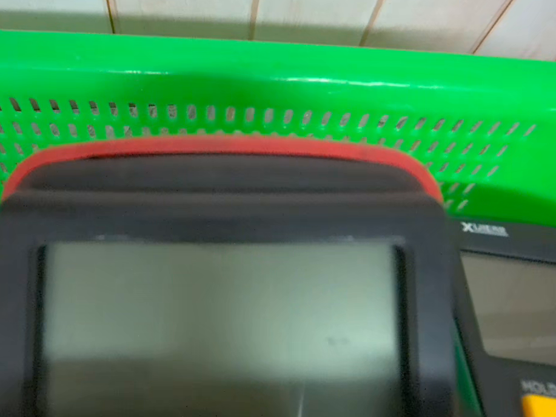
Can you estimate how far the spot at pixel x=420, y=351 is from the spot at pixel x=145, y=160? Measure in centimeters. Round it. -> 5cm
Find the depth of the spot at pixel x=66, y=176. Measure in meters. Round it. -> 0.06m
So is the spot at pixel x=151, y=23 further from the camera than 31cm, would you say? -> No
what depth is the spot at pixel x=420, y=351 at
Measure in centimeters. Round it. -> 7cm
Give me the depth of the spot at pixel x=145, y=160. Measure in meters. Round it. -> 0.07m
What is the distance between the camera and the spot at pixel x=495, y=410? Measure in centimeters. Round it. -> 13cm
